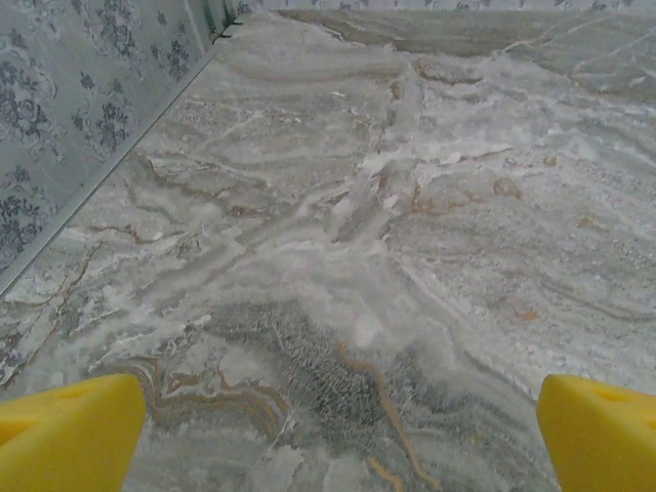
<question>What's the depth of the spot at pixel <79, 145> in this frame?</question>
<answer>about 32.7 centimetres</answer>
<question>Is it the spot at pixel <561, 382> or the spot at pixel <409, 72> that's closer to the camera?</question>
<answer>the spot at pixel <561, 382></answer>
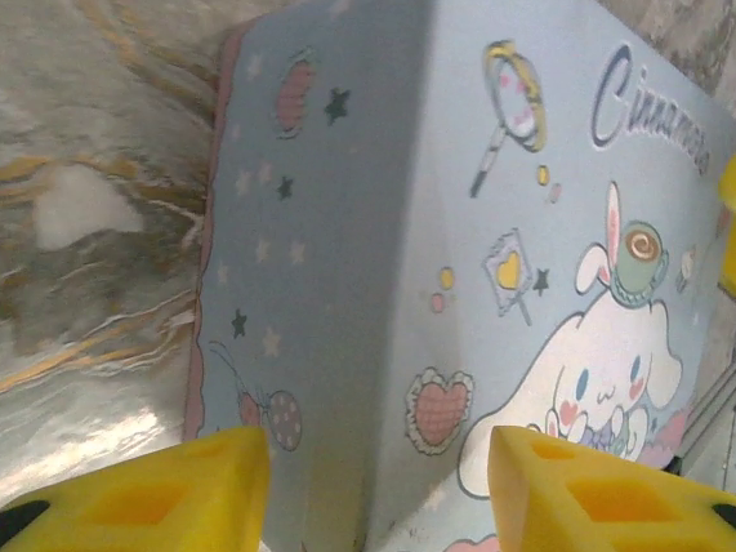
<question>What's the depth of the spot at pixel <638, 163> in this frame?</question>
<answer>about 12.1 centimetres</answer>
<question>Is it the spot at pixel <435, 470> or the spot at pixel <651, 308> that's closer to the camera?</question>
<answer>the spot at pixel <435, 470></answer>
